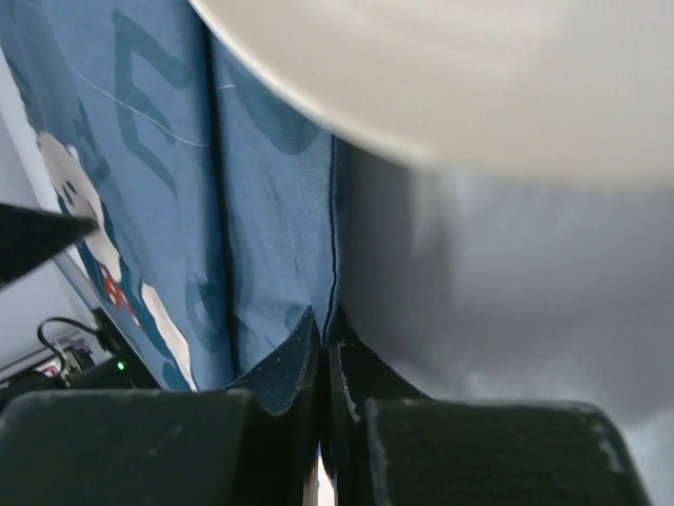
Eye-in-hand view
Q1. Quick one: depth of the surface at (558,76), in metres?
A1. about 0.068 metres

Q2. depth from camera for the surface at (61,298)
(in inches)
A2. about 29.1 inches

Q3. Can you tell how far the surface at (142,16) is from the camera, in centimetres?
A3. about 14.4 centimetres

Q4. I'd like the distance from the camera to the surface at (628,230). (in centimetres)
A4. about 6.9 centimetres

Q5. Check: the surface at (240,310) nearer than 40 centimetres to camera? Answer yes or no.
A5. yes

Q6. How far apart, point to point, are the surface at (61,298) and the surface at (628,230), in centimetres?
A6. about 86.9 centimetres

